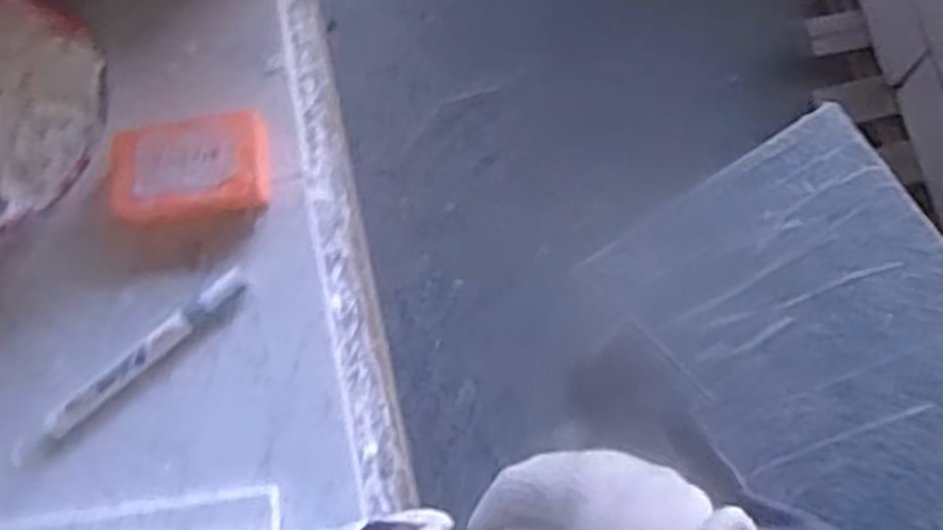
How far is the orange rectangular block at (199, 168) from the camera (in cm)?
62.0
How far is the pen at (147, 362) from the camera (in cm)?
59.6
